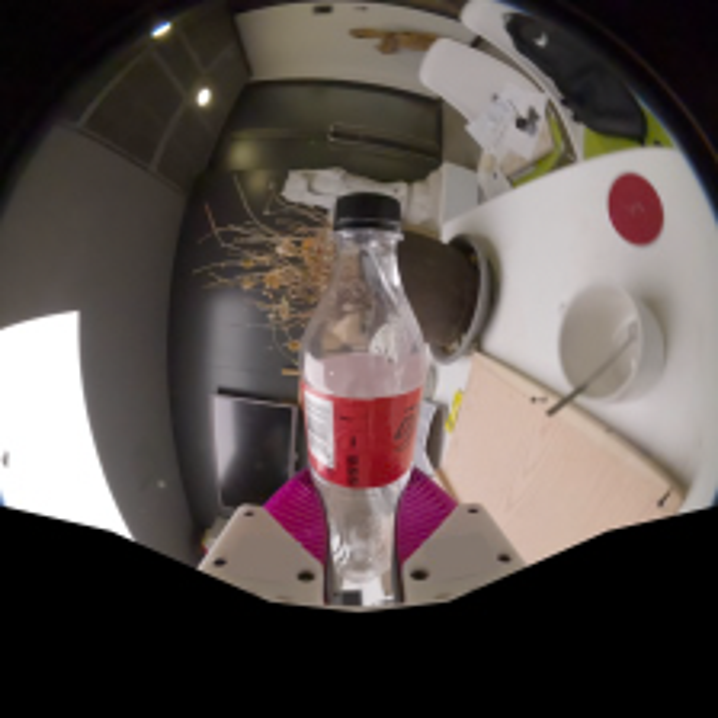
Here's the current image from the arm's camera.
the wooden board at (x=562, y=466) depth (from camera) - 23.3 cm
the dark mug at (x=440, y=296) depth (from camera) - 44.5 cm
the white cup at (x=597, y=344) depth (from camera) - 18.1 cm
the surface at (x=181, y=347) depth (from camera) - 247.9 cm
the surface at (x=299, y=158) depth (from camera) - 237.5 cm
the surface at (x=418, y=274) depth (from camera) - 43.0 cm
